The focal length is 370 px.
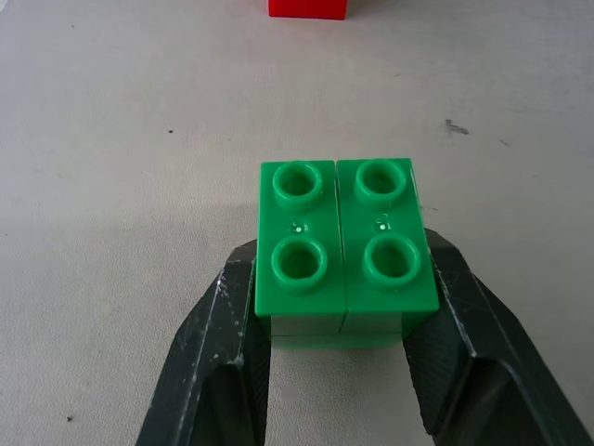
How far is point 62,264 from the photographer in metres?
0.097

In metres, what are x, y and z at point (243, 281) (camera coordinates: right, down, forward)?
(-0.011, 0.012, 0.076)

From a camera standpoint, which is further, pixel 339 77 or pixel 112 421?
pixel 339 77

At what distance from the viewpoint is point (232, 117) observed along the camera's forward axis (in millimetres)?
118

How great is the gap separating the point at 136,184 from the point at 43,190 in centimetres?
2.7

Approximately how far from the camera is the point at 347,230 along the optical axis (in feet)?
0.240

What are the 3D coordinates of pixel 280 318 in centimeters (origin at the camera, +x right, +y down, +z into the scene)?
(-0.3, 1.8, 7.1)

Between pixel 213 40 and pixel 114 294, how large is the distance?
0.095 metres

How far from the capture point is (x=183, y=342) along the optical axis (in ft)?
0.225

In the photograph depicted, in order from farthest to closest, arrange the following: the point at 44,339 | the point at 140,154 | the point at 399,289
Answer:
the point at 140,154, the point at 44,339, the point at 399,289

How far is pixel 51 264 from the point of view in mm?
96

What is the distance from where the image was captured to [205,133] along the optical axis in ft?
0.377

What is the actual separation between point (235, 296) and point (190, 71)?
0.090 m

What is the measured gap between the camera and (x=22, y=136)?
113 mm

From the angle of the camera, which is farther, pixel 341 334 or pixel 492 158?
pixel 492 158

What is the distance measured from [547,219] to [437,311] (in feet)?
0.183

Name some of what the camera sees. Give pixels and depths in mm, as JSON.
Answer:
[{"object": "green cube", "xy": [347, 249], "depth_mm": 71}]

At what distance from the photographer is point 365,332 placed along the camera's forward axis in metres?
0.076
